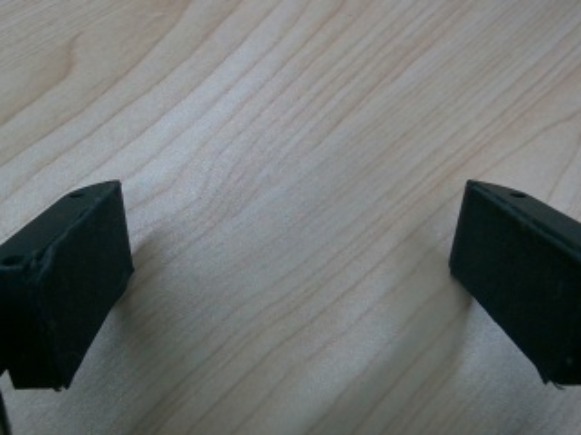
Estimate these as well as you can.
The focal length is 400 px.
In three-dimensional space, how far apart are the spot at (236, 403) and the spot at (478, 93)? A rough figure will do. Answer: Around 5 in, point to point.
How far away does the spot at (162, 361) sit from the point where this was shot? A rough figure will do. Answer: 4 in from the camera.
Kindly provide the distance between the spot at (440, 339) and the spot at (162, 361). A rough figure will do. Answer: I'd say 3 in.
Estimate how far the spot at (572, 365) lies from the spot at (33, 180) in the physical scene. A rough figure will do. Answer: Somewhere around 5 in.
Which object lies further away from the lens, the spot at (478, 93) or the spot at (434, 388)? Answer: I think the spot at (478, 93).
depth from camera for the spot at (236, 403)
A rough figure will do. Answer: Roughly 3 in.
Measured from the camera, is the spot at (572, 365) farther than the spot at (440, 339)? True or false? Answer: False.
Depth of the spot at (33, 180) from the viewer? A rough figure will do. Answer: I'd estimate 4 in.
